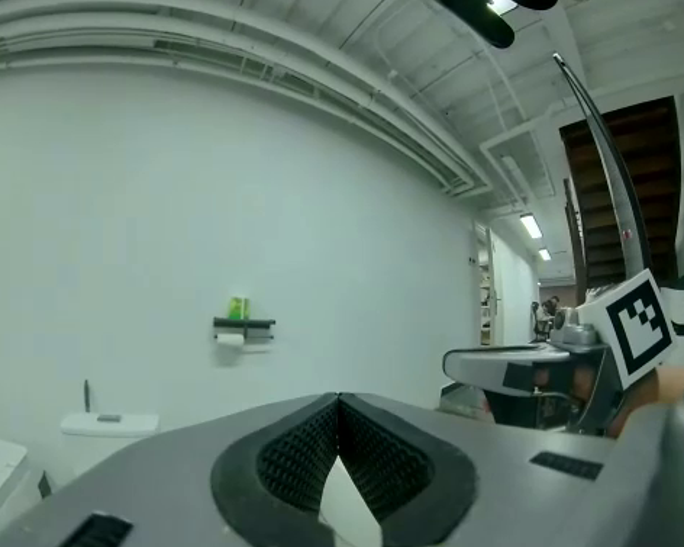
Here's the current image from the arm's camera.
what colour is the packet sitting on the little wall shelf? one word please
green
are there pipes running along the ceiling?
yes, there are
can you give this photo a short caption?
gripper view of a bathroom wall
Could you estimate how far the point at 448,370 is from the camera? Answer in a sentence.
The camera's distance to the point at 448,370 comes out to 0.2 m.
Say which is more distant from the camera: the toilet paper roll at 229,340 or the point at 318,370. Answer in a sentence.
When the toilet paper roll at 229,340 and the point at 318,370 are compared by camera distance, the farther is the point at 318,370.
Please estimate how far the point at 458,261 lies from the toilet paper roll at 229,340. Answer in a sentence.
The vector from the point at 458,261 to the toilet paper roll at 229,340 has a length of 2.4 m.
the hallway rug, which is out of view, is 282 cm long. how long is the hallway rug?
the hallway rug is 282 cm long.
